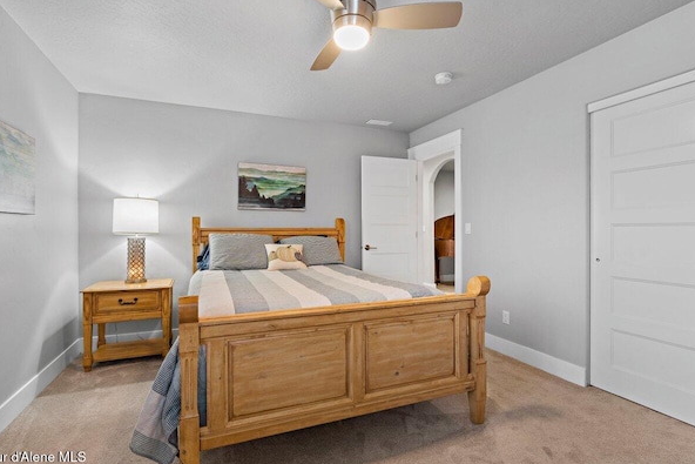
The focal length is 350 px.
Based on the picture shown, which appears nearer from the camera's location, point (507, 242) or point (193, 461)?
point (193, 461)

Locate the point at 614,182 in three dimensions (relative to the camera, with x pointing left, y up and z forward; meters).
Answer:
(-1.84, 0.34, 2.43)

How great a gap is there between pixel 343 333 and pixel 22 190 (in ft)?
7.38

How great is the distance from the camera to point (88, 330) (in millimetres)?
2786

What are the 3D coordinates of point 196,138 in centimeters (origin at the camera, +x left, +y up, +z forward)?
(159, 99, 365)

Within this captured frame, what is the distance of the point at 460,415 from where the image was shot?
215 centimetres

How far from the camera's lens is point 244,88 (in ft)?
10.4

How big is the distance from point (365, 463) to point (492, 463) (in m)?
0.60

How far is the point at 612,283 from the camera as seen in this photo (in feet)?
8.10

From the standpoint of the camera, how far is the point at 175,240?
3568mm

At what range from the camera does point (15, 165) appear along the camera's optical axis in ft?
6.99

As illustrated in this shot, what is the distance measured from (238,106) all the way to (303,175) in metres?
1.00

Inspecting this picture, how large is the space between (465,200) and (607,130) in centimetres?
144

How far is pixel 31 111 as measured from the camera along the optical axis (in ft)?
7.74

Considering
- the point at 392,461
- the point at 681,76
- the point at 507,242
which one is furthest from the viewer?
the point at 507,242

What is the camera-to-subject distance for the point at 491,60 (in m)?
2.67

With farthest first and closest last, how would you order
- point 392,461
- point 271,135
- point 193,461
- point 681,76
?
1. point 271,135
2. point 681,76
3. point 392,461
4. point 193,461

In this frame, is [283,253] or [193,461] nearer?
[193,461]

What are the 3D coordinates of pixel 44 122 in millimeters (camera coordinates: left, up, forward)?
(2241, 807, 2546)

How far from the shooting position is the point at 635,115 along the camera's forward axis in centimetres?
231

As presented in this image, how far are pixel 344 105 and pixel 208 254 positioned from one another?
2044 mm

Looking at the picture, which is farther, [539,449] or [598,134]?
[598,134]

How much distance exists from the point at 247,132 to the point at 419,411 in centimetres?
319
